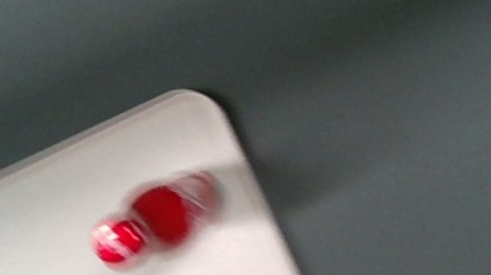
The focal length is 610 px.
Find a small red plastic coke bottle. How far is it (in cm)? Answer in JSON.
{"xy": [166, 212], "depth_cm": 40.2}
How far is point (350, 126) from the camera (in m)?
0.506
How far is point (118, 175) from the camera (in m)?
0.518
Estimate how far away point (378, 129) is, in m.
0.505
